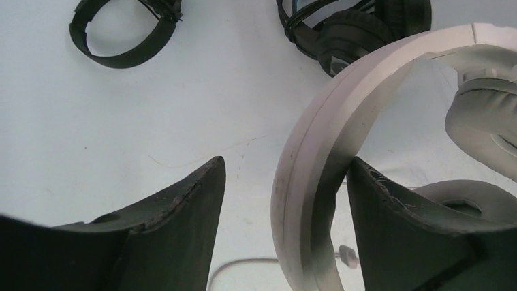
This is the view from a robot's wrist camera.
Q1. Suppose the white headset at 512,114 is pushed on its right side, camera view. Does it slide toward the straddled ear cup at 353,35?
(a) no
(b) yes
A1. (b)

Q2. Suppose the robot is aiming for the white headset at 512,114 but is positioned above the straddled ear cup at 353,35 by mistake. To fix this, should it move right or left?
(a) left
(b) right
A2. (b)

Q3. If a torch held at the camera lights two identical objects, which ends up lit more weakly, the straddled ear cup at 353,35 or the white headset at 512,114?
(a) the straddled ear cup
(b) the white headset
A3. (a)

